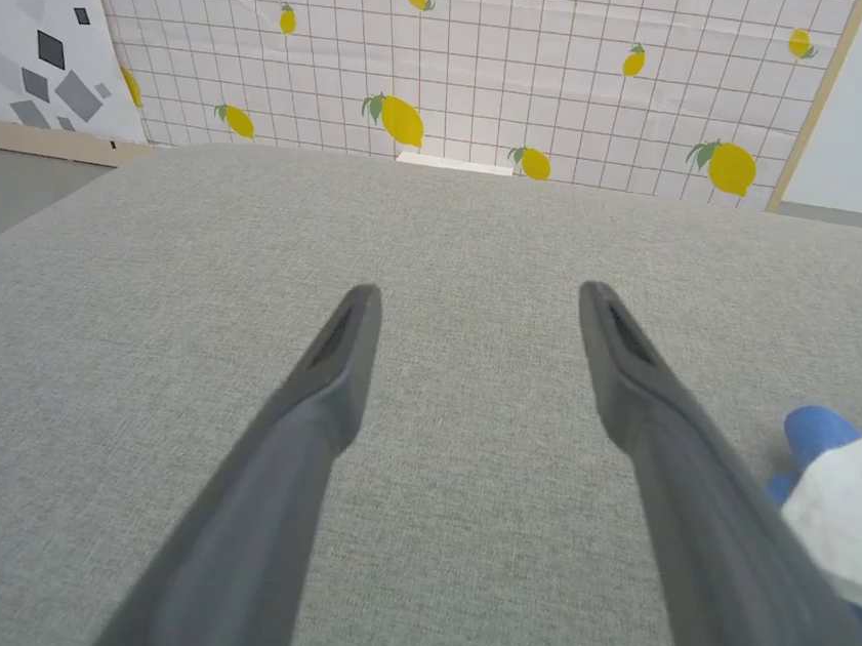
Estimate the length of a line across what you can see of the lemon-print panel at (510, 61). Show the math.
Physical span ≈ 125.8 cm
Opposite edges: (121, 61), (839, 61)
Span in pixels = 839 − 121 = 718 px
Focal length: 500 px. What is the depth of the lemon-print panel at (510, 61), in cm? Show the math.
Depth = focal length × physical span / span in pixels = 500 × 125.8 / 718 = 87.6 cm
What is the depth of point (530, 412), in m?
0.21
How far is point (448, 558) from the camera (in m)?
0.17
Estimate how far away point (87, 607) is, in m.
0.15
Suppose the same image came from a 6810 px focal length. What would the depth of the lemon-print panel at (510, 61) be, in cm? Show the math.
Depth = focal length × physical span / span in pixels = 6810 × 125.8 / 718 = 1193.2 cm
